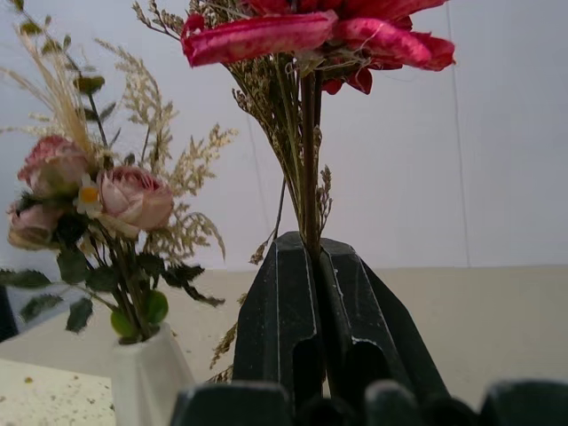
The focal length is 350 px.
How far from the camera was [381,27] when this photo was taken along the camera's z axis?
6.9cm

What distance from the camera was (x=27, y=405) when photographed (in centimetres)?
44.0

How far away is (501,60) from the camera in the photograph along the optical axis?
52.4 centimetres

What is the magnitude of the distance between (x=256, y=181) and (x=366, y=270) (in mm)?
661

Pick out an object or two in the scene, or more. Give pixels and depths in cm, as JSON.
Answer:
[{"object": "daisy", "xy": [311, 34], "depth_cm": 6.8}]

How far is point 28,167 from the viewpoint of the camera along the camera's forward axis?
196 mm

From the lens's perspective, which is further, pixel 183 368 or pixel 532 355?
pixel 532 355

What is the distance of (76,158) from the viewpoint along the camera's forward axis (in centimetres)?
20.0

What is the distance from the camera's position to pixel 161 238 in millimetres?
242

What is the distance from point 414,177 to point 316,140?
57.2 cm

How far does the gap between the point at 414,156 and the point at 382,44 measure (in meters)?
0.575

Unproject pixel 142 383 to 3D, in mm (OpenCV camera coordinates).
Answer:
(-96, 118, 239)

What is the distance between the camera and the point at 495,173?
1.841 feet

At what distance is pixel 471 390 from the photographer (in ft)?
1.085

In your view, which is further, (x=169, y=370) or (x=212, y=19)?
(x=169, y=370)

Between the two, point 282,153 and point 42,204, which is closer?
point 282,153

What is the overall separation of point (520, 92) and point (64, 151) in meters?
0.600

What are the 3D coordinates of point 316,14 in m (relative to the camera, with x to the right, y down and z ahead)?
(0.007, -0.039, 0.069)
